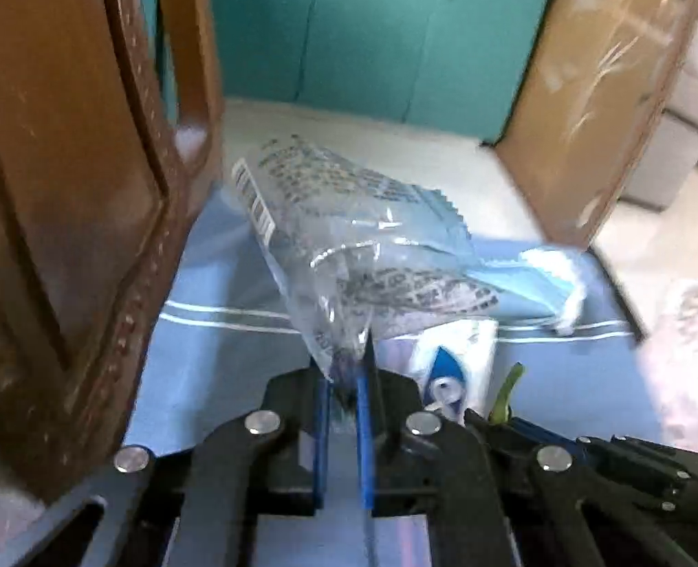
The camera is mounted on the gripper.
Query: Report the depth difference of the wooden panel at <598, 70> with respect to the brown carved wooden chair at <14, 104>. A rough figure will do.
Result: 90 centimeters behind.
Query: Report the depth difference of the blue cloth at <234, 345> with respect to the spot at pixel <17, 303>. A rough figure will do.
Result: 18 centimeters behind.
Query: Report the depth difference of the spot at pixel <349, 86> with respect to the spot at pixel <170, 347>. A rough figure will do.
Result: 117 centimeters behind.
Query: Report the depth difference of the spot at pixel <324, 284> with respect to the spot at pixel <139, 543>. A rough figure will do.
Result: 6 centimeters behind.
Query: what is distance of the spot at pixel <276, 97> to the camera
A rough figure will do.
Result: Close to 146 centimeters.
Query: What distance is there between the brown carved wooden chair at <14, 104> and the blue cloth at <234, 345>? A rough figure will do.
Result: Roughly 22 centimeters.
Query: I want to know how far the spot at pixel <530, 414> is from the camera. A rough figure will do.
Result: It's about 29 centimeters away.
